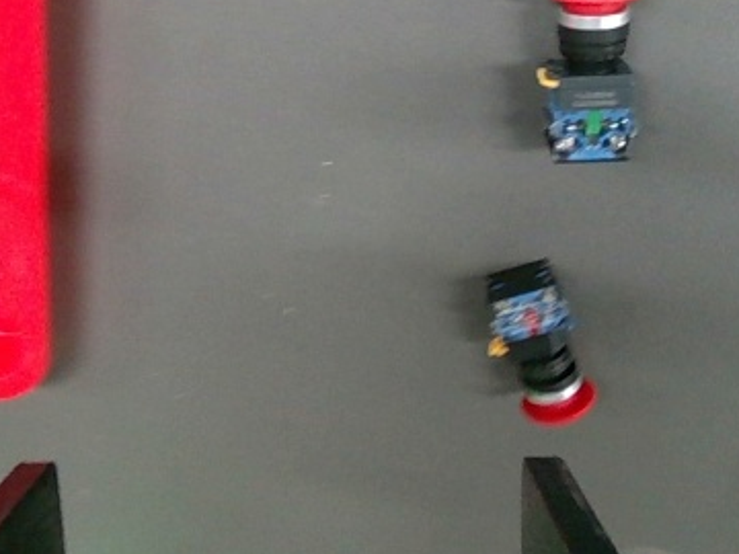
Distance of the point at [454, 405] from the lens? Answer in inches. -> around 17.8 in
Distance of the point at [670, 321] from the lens? Answer in inches. -> around 16.5 in
Distance of the point at [540, 454] from the lens? Answer in inches. -> around 18.3 in
Distance of the point at [510, 23] from the lens? Answer in inches. -> around 13.7 in
Distance of the point at [214, 394] from the lens? Answer in inches. -> around 18.0 in
Distance of the point at [440, 429] from the lens? Answer in inches. -> around 18.2 in
